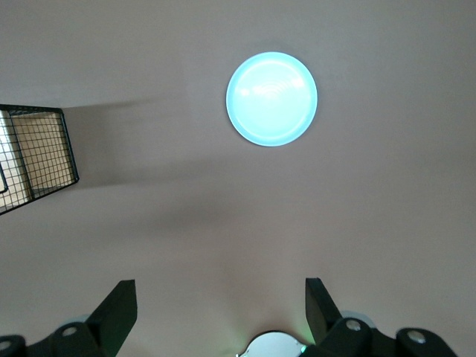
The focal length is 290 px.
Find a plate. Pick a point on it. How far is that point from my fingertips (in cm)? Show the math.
Where the fingertips would meet: pixel (220, 284), depth ≈ 16.4 cm
Plate: pixel (271, 92), depth ≈ 59.3 cm
Forward = object depth - fingertip depth = 59.3 - 16.4 = 42.9 cm
Right of the fingertips ≈ 7.7 cm
Down from the fingertips ≈ -23.9 cm
Total distance = sqrt(forward^2 + right^2 + down^2) = sqrt(42.9^2 + 7.7^2 + (-23.9)^2) = 49.7 cm
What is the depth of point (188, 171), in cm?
62.9
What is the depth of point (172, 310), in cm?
70.7
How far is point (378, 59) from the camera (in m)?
0.583
